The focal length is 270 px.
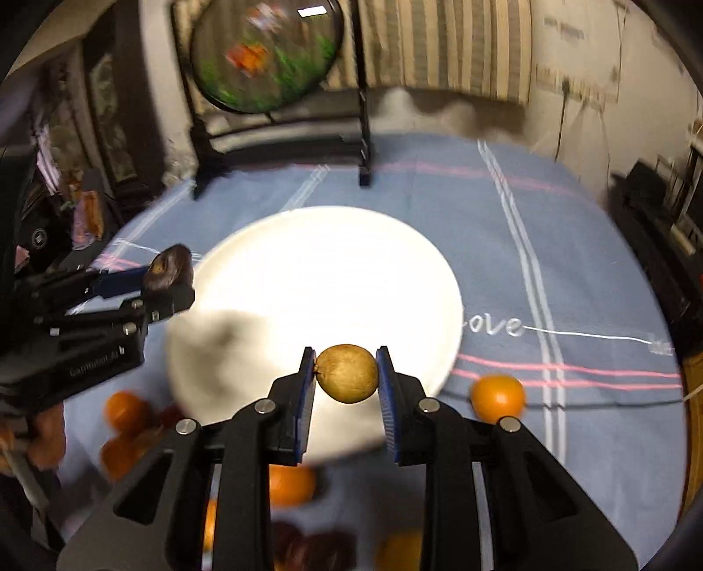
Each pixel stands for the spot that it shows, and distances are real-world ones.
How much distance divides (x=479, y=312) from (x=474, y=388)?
0.078 metres

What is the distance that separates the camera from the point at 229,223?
1.168 feet

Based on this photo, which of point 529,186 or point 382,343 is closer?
point 382,343

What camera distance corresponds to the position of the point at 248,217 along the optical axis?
1.184 feet

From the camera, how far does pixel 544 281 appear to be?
0.225 m

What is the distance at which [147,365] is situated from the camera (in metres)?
0.212

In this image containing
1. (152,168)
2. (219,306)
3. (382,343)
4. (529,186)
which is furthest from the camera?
(152,168)

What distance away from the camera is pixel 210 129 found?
1093 millimetres

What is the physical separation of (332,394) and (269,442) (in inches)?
1.67

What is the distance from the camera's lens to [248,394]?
0.617 feet

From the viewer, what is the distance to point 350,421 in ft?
0.542

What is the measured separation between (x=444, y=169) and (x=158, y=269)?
1.382 ft

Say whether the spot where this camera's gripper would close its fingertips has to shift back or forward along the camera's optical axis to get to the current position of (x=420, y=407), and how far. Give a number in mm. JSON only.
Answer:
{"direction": "back", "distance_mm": 57}

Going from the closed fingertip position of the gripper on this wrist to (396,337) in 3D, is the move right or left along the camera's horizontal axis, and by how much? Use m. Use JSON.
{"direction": "right", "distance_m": 0.037}

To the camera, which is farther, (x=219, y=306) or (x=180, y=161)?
(x=180, y=161)

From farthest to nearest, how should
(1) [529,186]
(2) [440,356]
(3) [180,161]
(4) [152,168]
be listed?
(3) [180,161] → (4) [152,168] → (1) [529,186] → (2) [440,356]

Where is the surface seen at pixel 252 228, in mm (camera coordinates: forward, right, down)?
(287, -108, -66)

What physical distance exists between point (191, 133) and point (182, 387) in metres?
0.490

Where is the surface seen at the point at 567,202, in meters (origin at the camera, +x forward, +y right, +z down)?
(0.309, 0.349, -0.135)

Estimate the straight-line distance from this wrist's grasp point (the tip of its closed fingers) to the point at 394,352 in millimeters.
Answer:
80

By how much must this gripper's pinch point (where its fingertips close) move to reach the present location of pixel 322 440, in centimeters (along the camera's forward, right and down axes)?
(2.3, -1.7, 6.2)

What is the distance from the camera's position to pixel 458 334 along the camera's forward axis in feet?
0.572

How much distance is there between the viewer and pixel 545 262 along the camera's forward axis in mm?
240

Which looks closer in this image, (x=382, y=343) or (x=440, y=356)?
(x=440, y=356)

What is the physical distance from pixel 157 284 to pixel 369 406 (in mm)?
163

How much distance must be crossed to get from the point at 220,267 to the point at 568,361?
34.9 cm

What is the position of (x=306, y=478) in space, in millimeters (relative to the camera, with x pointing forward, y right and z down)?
(127, -25, 111)
